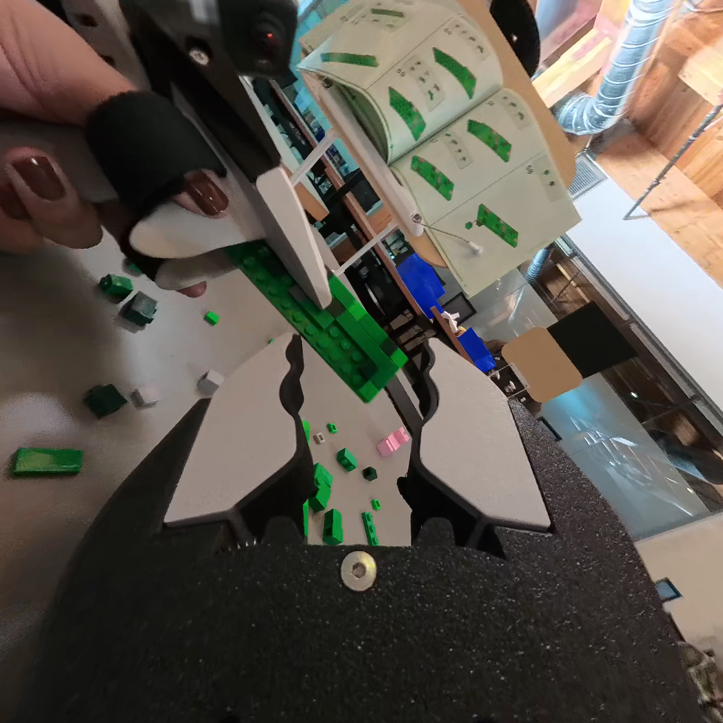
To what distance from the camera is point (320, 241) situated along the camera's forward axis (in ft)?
2.183

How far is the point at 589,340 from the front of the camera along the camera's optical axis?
136.7 centimetres

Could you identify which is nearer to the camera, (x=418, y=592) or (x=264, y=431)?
(x=418, y=592)

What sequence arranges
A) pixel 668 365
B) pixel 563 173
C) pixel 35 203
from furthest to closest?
1. pixel 668 365
2. pixel 563 173
3. pixel 35 203

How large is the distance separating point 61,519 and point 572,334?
170.7 centimetres

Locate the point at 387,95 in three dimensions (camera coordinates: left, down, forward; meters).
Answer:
(-0.028, -0.279, 0.319)

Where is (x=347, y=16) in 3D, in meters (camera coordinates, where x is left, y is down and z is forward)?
(0.017, -0.411, 0.361)

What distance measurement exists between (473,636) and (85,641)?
5.7 cm

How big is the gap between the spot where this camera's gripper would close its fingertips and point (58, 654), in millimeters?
121

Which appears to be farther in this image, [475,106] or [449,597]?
[475,106]

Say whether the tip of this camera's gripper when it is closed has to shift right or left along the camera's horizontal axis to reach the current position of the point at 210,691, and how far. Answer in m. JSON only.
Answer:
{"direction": "left", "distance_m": 0.019}

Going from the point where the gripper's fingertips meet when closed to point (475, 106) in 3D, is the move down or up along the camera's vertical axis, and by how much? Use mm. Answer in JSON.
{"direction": "up", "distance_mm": 308}

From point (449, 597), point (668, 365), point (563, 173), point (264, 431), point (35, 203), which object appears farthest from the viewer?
point (668, 365)

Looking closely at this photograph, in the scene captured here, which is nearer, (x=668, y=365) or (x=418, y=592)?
(x=418, y=592)

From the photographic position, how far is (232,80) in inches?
3.98

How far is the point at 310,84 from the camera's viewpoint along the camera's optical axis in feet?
1.231

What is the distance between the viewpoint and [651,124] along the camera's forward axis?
116.59 inches

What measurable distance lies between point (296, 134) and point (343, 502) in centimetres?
267.5

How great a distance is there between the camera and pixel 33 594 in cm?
8.3

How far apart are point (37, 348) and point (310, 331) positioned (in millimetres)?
103

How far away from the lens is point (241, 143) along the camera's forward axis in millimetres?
108

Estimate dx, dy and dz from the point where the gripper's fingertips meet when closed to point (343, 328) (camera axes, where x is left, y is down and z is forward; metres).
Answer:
(0.009, -0.006, 0.001)

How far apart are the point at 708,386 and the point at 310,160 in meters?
4.191

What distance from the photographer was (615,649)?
0.146 feet

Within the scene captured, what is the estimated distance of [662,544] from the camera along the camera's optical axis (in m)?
2.979

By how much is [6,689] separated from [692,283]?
441.7cm

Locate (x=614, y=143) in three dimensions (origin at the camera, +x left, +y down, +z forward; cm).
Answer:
(-267.7, -230.6, 321.1)
